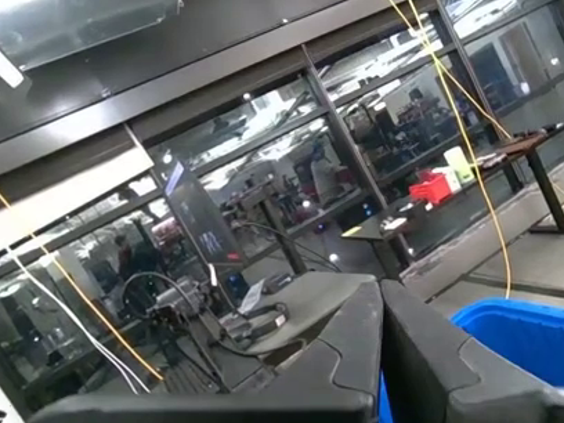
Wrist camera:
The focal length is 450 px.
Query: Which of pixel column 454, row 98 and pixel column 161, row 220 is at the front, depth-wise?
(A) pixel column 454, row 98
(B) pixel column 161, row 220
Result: B
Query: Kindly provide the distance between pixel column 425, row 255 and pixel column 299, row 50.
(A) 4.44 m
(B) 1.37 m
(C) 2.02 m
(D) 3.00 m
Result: C
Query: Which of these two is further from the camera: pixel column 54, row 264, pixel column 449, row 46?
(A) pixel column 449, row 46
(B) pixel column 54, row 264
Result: A
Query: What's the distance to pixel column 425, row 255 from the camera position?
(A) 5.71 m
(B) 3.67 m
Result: B
